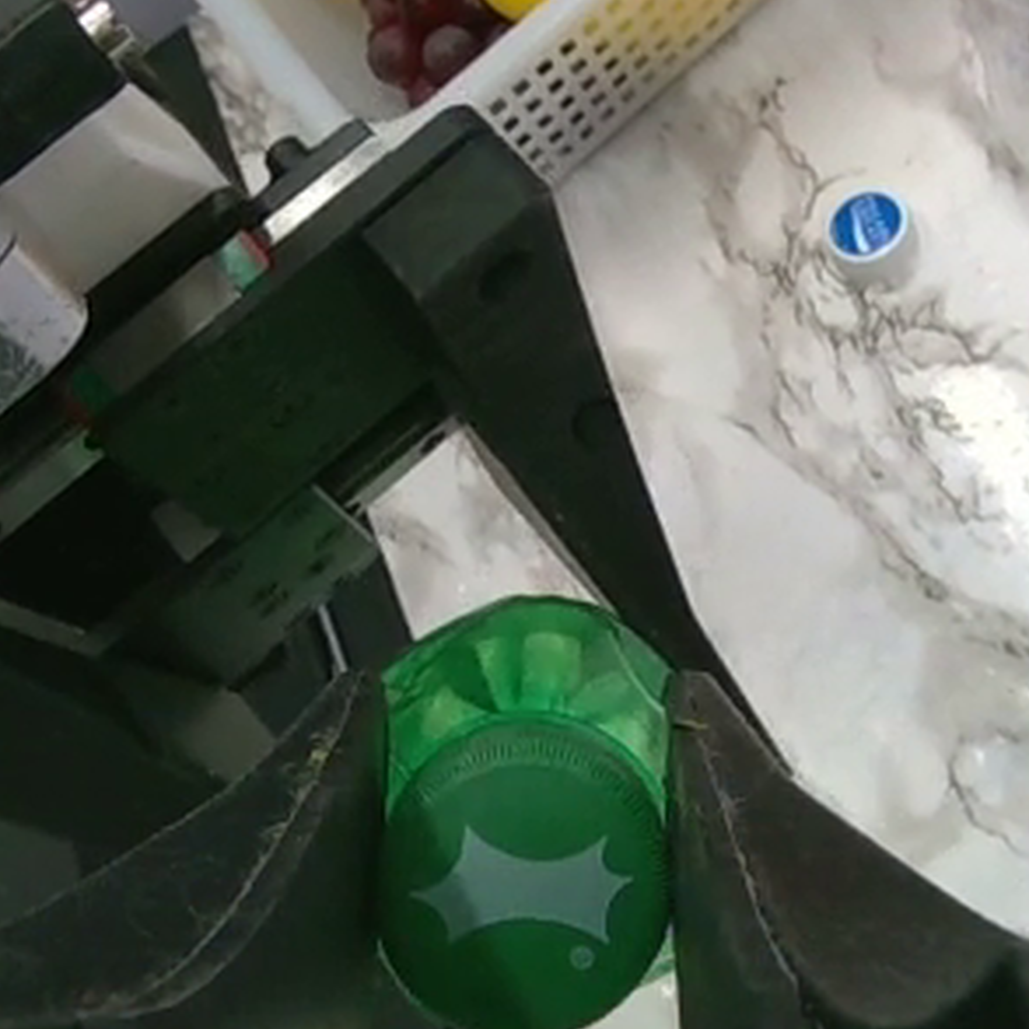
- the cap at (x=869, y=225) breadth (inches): 1.2
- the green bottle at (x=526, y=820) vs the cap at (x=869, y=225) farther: cap
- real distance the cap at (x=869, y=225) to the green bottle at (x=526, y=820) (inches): 15.0
